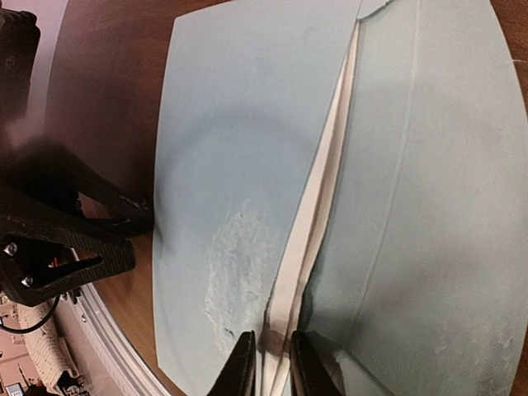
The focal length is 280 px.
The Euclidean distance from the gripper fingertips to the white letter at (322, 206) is 5 cm.
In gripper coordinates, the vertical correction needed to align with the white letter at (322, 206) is 5 cm up.
